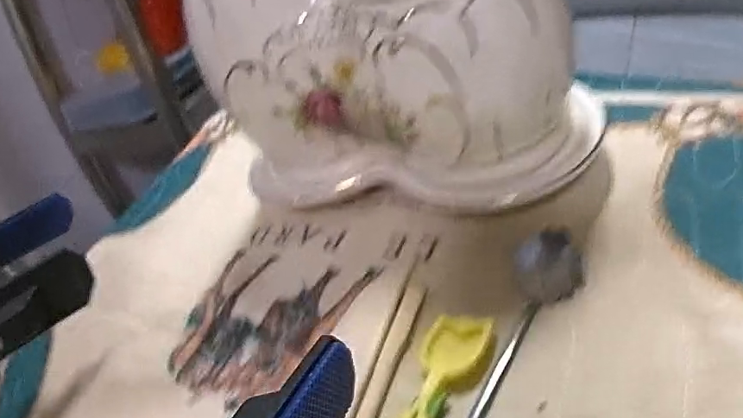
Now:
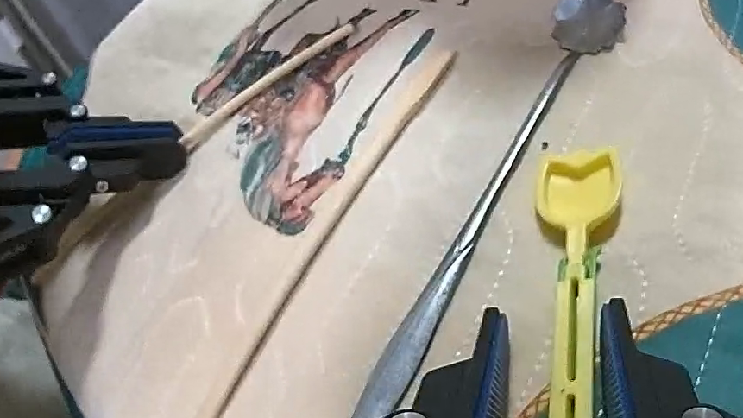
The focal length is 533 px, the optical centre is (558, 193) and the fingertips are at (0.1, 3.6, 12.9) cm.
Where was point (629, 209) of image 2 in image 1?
out of view
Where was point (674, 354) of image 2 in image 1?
out of view
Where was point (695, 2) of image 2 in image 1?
[651, 221]
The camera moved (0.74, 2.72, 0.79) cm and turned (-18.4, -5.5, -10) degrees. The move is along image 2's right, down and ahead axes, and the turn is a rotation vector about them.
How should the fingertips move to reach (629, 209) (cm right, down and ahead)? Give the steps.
Same point in image 1: out of view, so can't triangulate
Depth by eye ≈ 14.5 cm
Right of the camera = (x - centre x) * depth / focal length = (629 - 558) * 14.5 / 533 = 1.9 cm
Down from the camera = (y - centre y) * depth / focal length = (209 - 193) * 14.5 / 533 = 0.4 cm
Offset = (right, down, depth) - fingertips = (1.9, 0.4, 14.5) - (0.1, 3.6, 12.9) = (1.8, -3.2, 1.6) cm
Between the fingers? no
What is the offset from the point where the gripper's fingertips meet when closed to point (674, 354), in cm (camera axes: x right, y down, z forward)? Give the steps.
Same point in image 1: out of view, so can't triangulate
Depth by eye ≈ 12.1 cm
Right of the camera ≈ 2.8 cm
Down from the camera ≈ 3.8 cm
Offset = (right, down, depth) - fingertips = (2.8, 3.8, 12.1) - (0.1, 3.6, 12.9) = (2.7, 0.2, -0.8) cm
Between the fingers? maybe
